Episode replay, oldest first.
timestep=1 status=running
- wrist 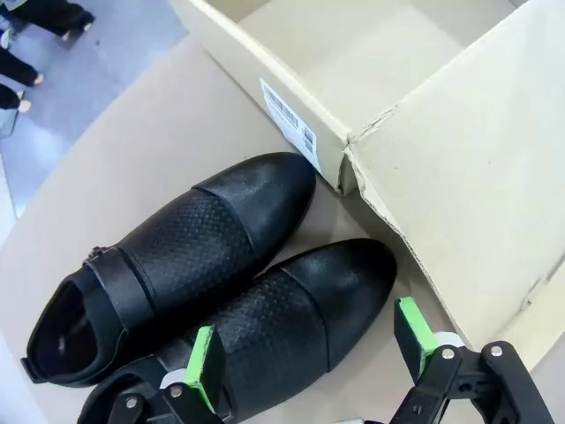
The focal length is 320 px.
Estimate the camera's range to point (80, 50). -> 139.7 centimetres
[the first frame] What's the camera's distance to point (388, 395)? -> 22.7 centimetres
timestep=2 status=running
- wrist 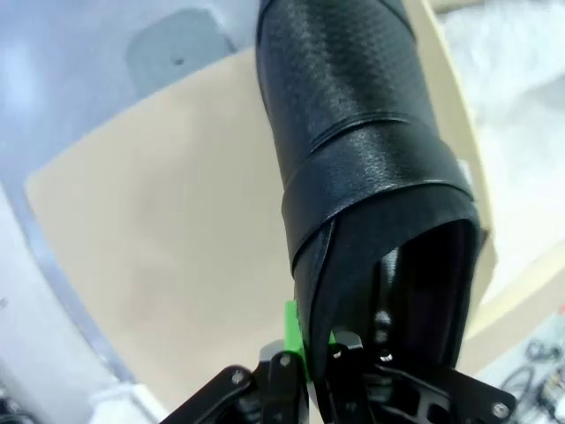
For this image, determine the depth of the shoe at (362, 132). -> 9.4 centimetres
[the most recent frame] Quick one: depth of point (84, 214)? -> 31.3 centimetres
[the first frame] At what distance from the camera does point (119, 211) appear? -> 27.7 centimetres
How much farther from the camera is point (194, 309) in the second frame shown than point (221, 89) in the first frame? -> 8.6 centimetres
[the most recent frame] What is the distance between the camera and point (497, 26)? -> 23.0 centimetres
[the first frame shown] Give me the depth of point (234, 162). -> 26.6 centimetres
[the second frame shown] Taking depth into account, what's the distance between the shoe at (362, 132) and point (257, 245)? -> 26.5 centimetres
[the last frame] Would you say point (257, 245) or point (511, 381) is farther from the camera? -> point (511, 381)
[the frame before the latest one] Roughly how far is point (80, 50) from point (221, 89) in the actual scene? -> 186.5 centimetres
